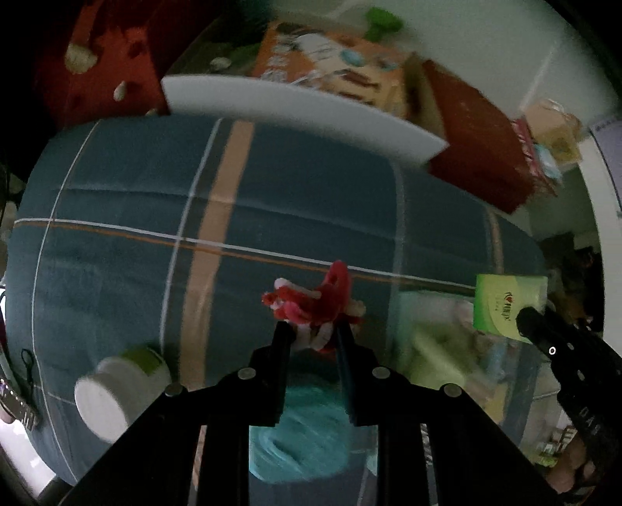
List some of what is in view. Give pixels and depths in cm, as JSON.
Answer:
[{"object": "striped blue bedspread", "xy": [272, 187], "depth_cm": 23.8}]

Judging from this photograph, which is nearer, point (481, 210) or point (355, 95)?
point (355, 95)

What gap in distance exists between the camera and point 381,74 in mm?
273

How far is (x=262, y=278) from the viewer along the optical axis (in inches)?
8.78

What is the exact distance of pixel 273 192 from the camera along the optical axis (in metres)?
0.24

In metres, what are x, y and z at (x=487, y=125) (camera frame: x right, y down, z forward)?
(0.381, -0.305, 0.335)

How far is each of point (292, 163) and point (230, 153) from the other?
2.77 inches

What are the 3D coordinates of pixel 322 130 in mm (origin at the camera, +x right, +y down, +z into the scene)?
(17, -185, 286)

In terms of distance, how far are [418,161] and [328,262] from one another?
24.3 cm

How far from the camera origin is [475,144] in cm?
31.3

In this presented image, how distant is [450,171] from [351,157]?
9.63 inches

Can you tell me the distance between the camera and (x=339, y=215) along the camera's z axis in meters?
0.25

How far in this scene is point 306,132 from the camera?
263 mm

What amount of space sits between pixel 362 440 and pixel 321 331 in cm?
21.4

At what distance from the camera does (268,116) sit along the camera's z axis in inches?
10.47

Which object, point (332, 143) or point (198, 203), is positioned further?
point (332, 143)

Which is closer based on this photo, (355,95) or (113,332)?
(113,332)

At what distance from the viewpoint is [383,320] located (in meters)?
0.25
